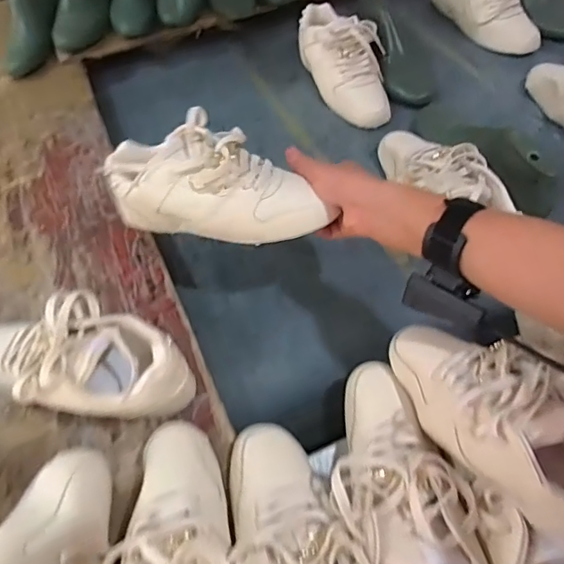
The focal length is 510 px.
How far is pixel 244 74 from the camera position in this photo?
89.7cm

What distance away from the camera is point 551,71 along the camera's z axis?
0.786 m

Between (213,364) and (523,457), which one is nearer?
(523,457)

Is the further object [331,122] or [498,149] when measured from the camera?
[331,122]

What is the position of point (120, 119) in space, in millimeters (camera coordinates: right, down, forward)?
(-266, -269, 825)

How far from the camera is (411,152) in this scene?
69.1 centimetres

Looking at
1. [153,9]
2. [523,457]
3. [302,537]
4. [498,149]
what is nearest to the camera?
[523,457]

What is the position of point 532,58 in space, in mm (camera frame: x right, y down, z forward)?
(456, -406, 881)

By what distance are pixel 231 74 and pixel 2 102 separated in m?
0.382

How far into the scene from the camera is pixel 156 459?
45.4 cm

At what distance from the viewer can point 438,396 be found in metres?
0.426

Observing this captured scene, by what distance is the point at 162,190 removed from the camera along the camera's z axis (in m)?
0.504

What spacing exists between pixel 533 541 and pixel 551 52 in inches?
33.20

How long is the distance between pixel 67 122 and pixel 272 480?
628 mm

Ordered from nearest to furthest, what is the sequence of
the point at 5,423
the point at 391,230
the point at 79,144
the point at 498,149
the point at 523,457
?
the point at 523,457 < the point at 391,230 < the point at 5,423 < the point at 498,149 < the point at 79,144

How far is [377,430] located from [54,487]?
0.267 metres

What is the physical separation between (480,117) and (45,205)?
2.238 ft

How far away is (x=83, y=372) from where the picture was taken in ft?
1.500

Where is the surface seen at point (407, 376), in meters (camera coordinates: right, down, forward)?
(0.115, 0.085, 0.471)

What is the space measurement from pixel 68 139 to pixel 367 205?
52.2cm

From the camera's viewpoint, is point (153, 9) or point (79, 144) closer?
point (79, 144)

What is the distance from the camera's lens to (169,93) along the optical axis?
864mm

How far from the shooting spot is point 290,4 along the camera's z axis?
96.1 cm
